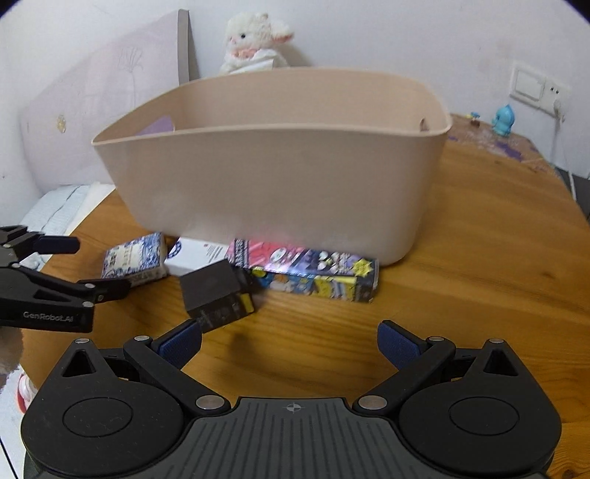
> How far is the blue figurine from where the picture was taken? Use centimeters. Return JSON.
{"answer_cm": 38.9}
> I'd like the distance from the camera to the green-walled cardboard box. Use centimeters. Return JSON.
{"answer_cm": null}
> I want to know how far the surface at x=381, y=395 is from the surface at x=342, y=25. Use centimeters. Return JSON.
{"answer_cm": 65.5}
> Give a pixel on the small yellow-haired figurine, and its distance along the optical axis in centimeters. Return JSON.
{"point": null, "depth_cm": null}
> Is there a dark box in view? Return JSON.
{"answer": true}
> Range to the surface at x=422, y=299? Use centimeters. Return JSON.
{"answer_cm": 19.2}
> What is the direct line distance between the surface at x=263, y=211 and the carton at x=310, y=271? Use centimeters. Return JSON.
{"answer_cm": 5.2}
